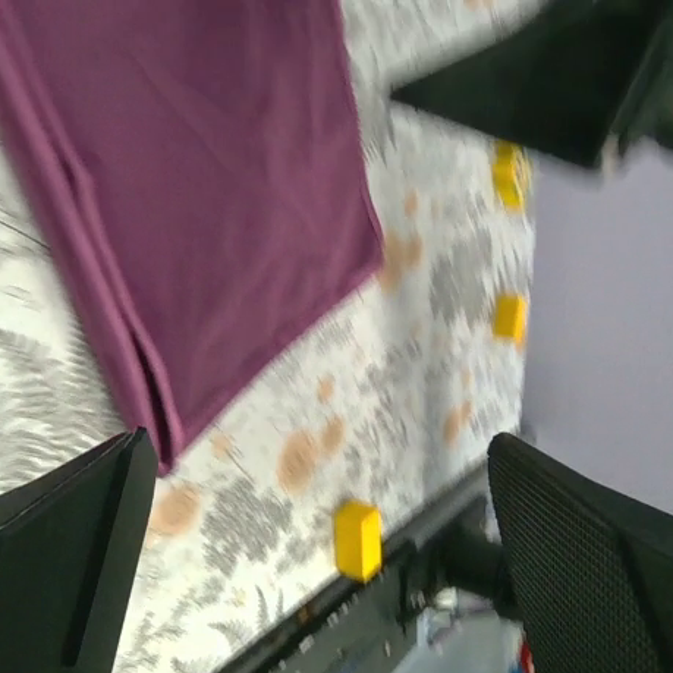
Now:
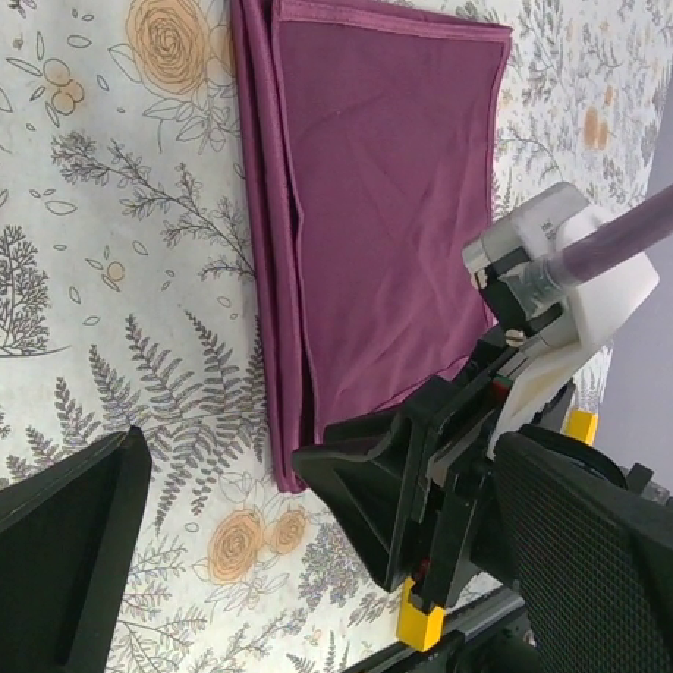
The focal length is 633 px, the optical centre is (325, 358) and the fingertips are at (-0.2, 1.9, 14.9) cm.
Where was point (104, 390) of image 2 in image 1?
out of view
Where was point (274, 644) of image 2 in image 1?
[190, 620]
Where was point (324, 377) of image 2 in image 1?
[175, 342]
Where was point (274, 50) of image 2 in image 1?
out of view
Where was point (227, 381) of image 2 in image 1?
[47, 379]
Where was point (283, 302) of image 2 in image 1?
[86, 277]
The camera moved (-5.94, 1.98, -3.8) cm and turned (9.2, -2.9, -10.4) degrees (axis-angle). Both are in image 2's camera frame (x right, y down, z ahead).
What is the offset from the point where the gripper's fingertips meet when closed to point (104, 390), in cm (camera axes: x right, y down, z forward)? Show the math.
In image 1: out of view, so can't triangulate
Depth by eye ≈ 25.2 cm
Right of the camera = (x - centre x) × depth / focal length = (104 - 325) × 25.2 / 633 = -8.8 cm
Down from the camera = (y - centre y) × depth / focal length = (390 - 358) × 25.2 / 633 = 1.3 cm
Offset = (right, down, depth) - fingertips = (-8.8, 1.3, 25.2) - (-0.2, 1.9, 14.9) = (-8.6, -0.6, 10.3) cm
Between the fingers? no
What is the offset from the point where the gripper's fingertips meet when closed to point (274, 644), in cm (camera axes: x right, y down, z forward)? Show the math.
In image 1: (190, 620)
Lens distortion: small
With the camera's turn undone = (190, 620) rotated by (-9.2, 2.9, 10.4) degrees = (156, 715)
Disparity in x = 156 - 274 = -118 px
Pixels from centre = 156 - 325 = -169 px
Depth = (focal length × move right - pixels from centre × move ahead) / disparity = (633 × (-5.94) - (-169) × (-3.8)) / (-118) = (-3760.02 - 642.2) / (-118) = -4402.22 / (-118) = 37.3 cm
Right of the camera = (x - centre x) × depth / focal length = (274 - 325) × 37.3 / 633 = -3.0 cm
Down from the camera = (y - centre y) × depth / focal length = (644 - 358) × 37.3 / 633 = 16.9 cm
Offset = (right, down, depth) - fingertips = (-3.0, 16.9, 37.3) - (-0.2, 1.9, 14.9) = (-2.8, 15.0, 22.4) cm
Between the fingers? no
